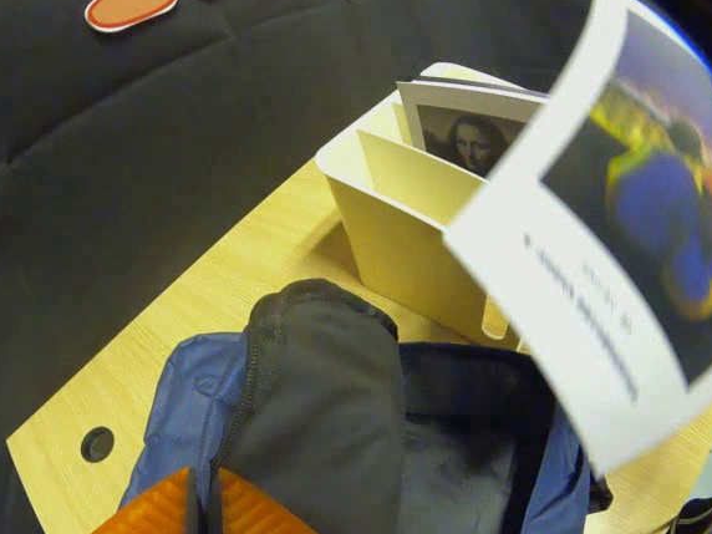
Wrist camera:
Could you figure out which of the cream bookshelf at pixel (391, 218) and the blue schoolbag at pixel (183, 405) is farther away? the cream bookshelf
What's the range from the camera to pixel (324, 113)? about 26.9 inches
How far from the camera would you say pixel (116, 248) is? about 17.3 inches
